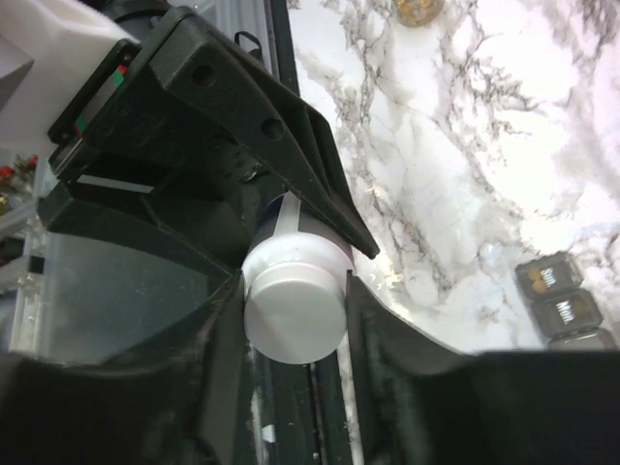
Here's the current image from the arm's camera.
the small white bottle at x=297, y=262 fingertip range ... 1.2 centimeters
